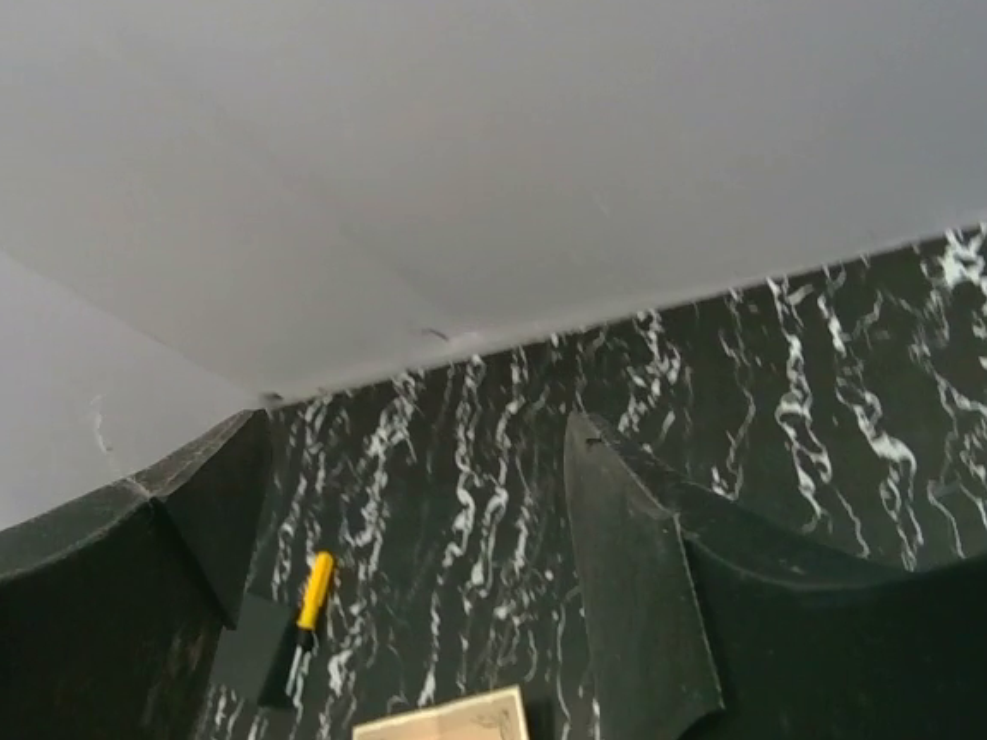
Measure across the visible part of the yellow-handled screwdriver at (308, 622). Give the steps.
Actual size ≈ 15.0 cm
Endpoints: (291, 695), (325, 552)
Apparent size = sqrt((325 - 291)^2 + (695 - 552)^2) = 147 px
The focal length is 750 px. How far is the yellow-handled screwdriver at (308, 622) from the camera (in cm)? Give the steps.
Distance from the camera = focal length * actual size / apparent size = 750 * 15.0 / 147 = 76.5 cm
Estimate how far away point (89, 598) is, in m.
0.07
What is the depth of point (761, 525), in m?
0.09
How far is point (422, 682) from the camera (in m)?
0.68
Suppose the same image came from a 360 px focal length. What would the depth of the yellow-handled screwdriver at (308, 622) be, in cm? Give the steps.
Distance from the camera = focal length * actual size / apparent size = 360 * 15.0 / 147 = 36.7 cm
